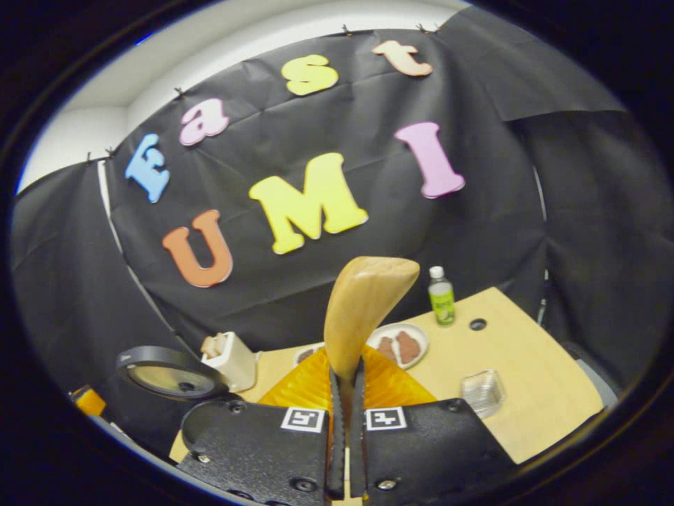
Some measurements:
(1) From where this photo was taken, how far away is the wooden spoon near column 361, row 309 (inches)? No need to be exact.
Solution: About 4in from the camera.
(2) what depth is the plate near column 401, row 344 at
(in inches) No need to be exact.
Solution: Roughly 23in from the viewpoint.
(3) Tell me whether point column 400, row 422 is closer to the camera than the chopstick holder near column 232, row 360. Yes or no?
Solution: yes
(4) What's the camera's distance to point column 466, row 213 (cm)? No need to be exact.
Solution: Maybe 71cm.
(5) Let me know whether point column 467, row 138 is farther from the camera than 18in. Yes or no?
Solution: yes
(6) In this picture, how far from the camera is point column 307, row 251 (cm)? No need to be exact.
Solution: About 78cm from the camera.
